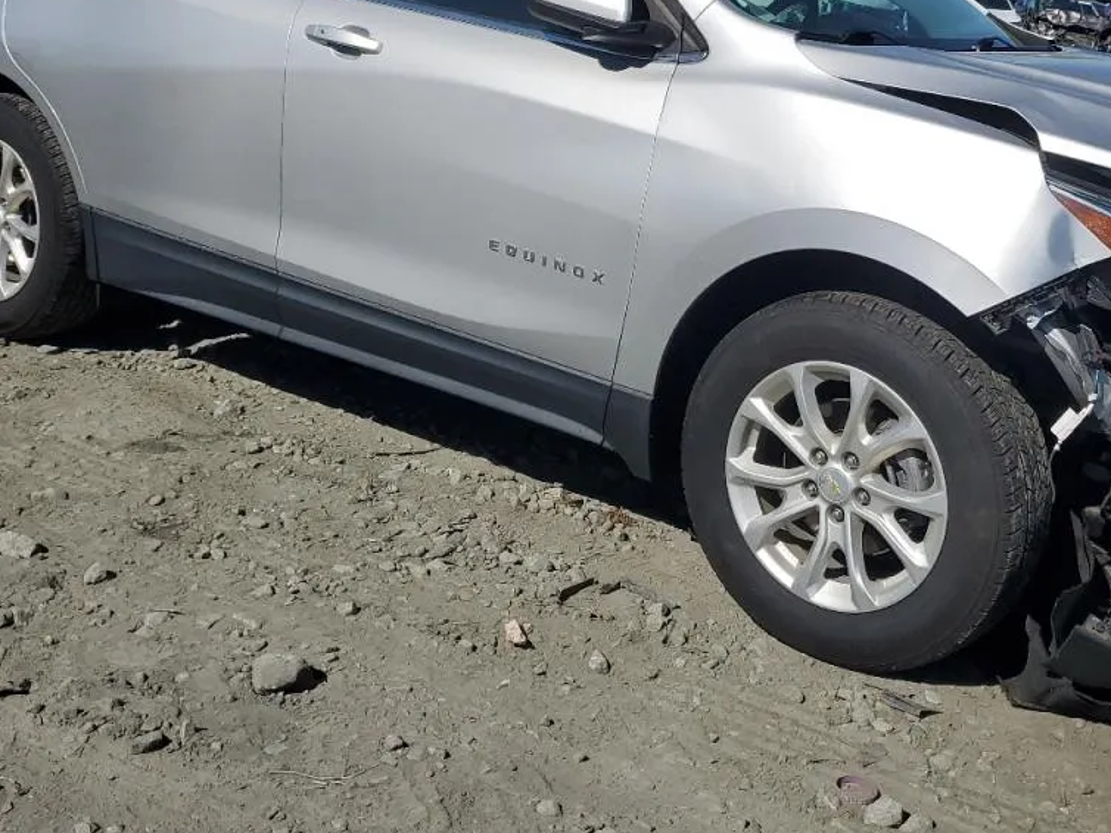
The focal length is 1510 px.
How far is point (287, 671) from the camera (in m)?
3.23
